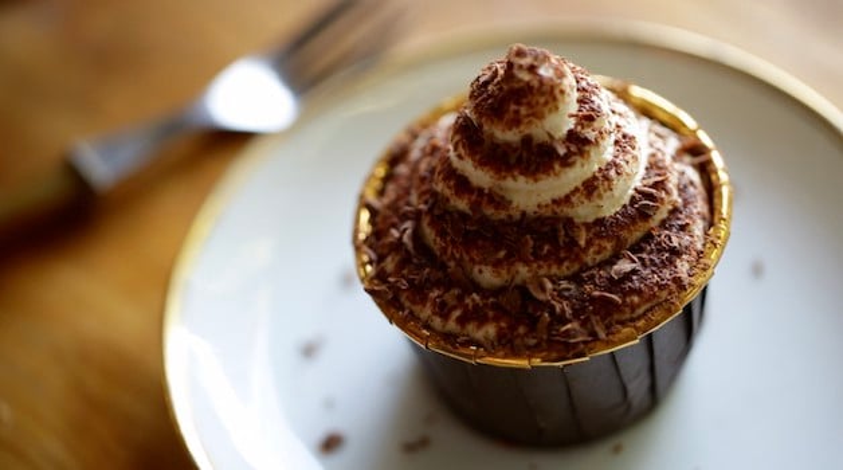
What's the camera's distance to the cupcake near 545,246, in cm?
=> Approx. 22.9cm
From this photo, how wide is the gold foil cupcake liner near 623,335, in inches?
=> Approx. 2.5in
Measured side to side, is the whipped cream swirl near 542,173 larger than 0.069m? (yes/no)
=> No
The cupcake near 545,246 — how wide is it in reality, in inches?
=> Approx. 2.6in
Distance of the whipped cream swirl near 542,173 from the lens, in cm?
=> Approx. 22.7cm
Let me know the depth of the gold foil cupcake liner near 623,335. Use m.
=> Approx. 0.224m
